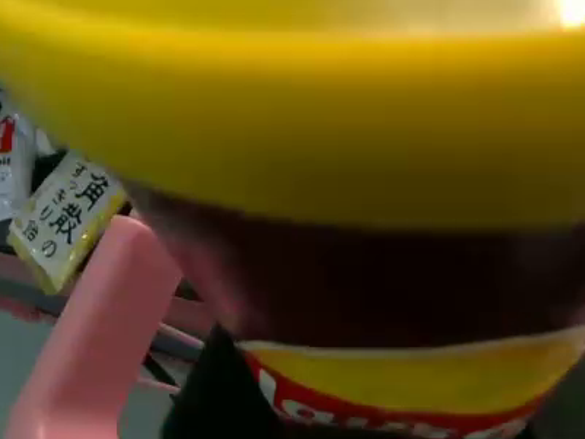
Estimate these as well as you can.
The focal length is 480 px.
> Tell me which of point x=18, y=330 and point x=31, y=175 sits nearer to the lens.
Point x=31, y=175
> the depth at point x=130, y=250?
5.9 inches
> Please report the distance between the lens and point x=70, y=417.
5.3 inches
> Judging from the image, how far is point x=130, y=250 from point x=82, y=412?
1.8 inches
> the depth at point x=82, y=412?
5.4 inches
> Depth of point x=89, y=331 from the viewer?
5.5 inches
